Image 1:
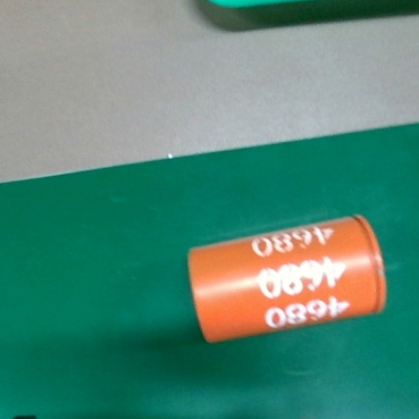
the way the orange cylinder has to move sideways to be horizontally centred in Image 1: left.
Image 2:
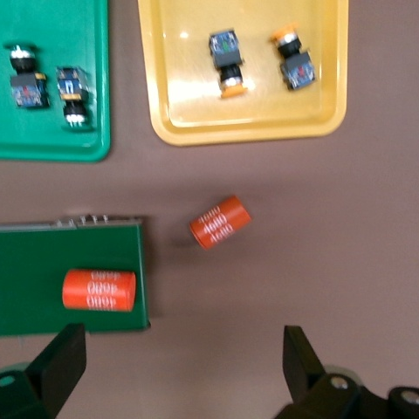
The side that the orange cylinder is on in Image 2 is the left.
